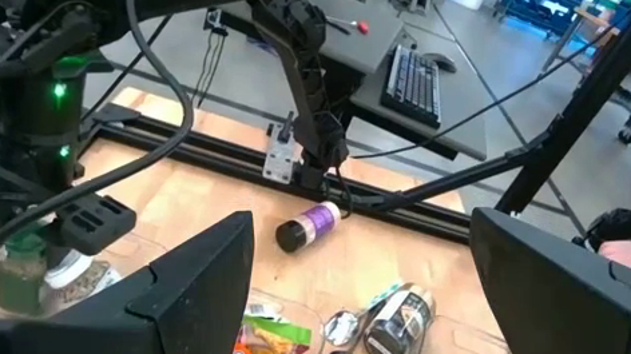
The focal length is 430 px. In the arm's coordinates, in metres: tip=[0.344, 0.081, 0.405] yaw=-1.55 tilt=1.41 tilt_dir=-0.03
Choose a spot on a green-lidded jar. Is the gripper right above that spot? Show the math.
Green-lidded jar: at (22, 274)
Where the gripper would land: below the image
Offset right in the image ≈ -0.204 m
Offset up in the image ≈ 0.202 m
Image right, in the arm's axes = (cos(yaw), sin(yaw)) = (cos(-1.55), sin(-1.55)) = (0.021, -1.000)
Image up, in the arm's axes = (-sin(yaw), cos(yaw)) = (1.000, 0.021)
Move = offset right · image right + offset up · image up = -0.204 · (0.021, -1.000) + 0.202 · (1.000, 0.021) = (0.198, 0.208) m
Target = tip + move = (0.344, 0.081) + (0.198, 0.208) = (0.542, 0.289) m
Length of the move = √(0.198² + 0.208²) = 0.287 m
Lined up (within 0.02 m)? 0.287 ≥ 0.02, so no
